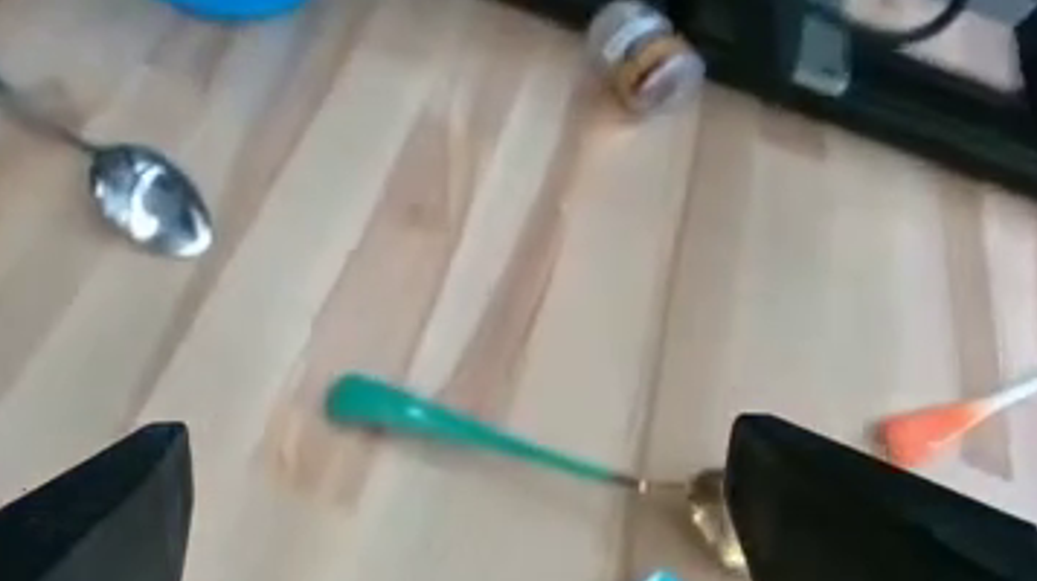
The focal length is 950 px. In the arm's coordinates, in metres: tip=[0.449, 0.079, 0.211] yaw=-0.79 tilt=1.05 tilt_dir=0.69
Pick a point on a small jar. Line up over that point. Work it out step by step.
Small jar: at (652, 68)
Going straight down, the gripper lands: below the picture
Gap right in the picture ≈ 0.148 m
Gap up in the picture ≈ 0.349 m
Picture right, in the arm's axes = (cos(yaw), sin(yaw)) = (cos(-0.79), sin(-0.79)) = (0.704, -0.710)
Picture up, in the arm's axes = (-sin(yaw), cos(yaw)) = (0.710, 0.704)
Move = gap right * picture right + gap up * picture up = 0.148 * (0.704, -0.710) + 0.349 * (0.710, 0.704) = (0.352, 0.141) m
Target = tip + move = (0.449, 0.079) + (0.352, 0.141) = (0.801, 0.220) m
Length of the move = sqrt(0.352^2 + 0.141^2) = 0.379 m
Lined up to begin with (within 0.02 m)? 0.379 >= 0.02, so no
